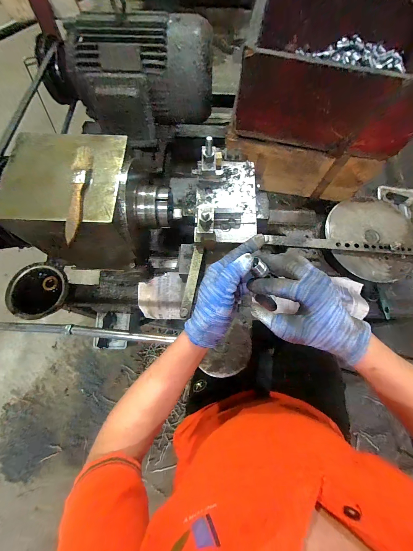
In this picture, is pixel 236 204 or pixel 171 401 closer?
pixel 171 401

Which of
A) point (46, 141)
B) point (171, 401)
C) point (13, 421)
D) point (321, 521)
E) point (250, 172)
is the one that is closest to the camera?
point (321, 521)

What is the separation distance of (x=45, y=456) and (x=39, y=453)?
32 millimetres

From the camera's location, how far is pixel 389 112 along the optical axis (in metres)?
0.434

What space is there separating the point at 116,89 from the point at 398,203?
747mm

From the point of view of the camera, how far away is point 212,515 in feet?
0.654

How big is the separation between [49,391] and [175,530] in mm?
1365

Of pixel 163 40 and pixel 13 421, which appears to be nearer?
pixel 163 40

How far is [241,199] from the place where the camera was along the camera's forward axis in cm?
45.2

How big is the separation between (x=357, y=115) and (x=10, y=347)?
1.631m

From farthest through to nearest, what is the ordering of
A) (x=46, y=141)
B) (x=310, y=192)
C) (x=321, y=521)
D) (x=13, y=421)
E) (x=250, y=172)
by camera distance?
(x=13, y=421) > (x=310, y=192) > (x=250, y=172) > (x=46, y=141) > (x=321, y=521)

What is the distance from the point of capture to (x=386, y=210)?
51.2cm

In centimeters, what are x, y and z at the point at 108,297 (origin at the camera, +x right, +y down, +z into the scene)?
(-26.0, 5.9, 63.0)

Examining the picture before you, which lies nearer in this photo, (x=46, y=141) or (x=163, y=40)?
(x=46, y=141)

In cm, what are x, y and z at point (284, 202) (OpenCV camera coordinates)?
(22.2, -20.6, 67.6)

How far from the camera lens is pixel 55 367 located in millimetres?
1268

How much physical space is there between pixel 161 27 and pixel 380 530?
0.766m

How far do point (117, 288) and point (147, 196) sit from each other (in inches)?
12.38

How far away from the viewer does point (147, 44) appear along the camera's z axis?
475 mm

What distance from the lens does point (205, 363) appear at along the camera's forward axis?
1.280 ft

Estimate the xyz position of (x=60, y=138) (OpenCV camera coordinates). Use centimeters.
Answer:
(-22.0, -20.7, 36.0)

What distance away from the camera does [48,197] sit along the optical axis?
0.370 metres

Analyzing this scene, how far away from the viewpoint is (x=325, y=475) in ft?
0.723
